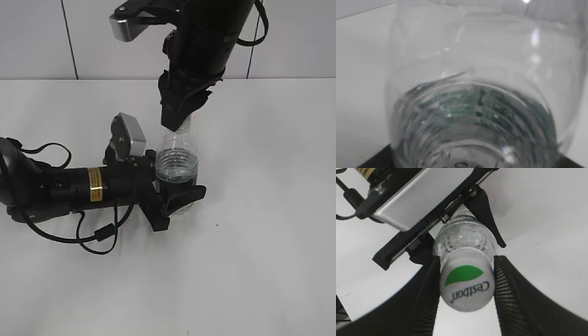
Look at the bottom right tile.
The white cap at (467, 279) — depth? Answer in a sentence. The white cap at (467, 279) is at a depth of 103mm.
